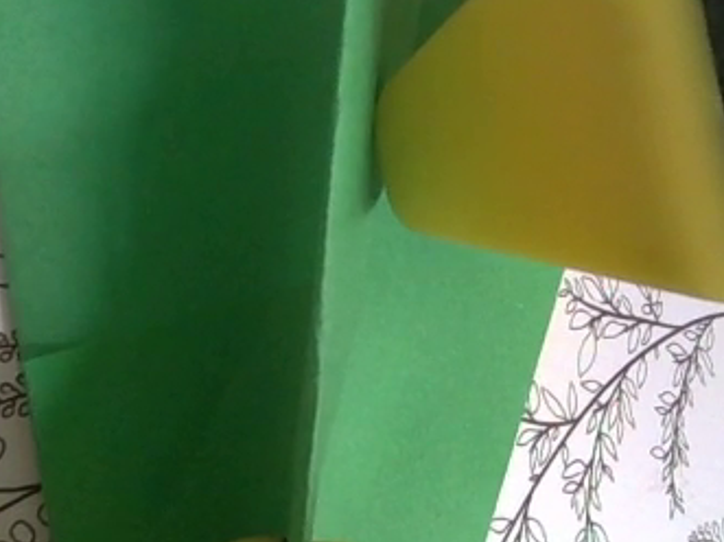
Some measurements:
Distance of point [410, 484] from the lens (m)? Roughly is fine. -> 0.12 meters
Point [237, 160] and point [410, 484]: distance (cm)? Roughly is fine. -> 5 centimeters
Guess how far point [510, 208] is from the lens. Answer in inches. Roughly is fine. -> 3 inches
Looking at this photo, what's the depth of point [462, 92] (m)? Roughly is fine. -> 0.08 meters
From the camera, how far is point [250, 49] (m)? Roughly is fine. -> 0.11 meters
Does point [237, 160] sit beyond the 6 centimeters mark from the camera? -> yes
